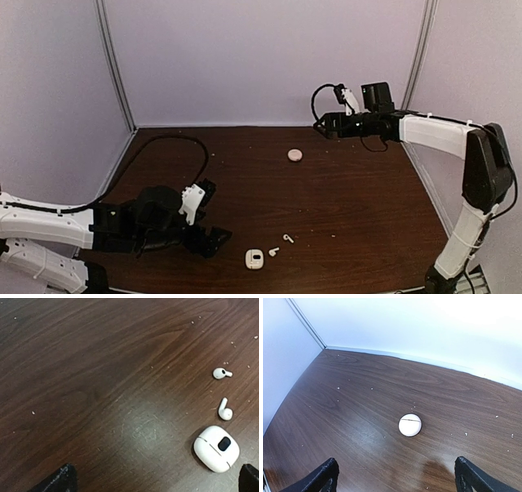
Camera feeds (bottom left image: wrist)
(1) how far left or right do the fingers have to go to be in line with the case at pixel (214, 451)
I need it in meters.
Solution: 0.062 m to the right
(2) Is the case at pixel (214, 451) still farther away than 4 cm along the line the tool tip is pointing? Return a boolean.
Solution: True
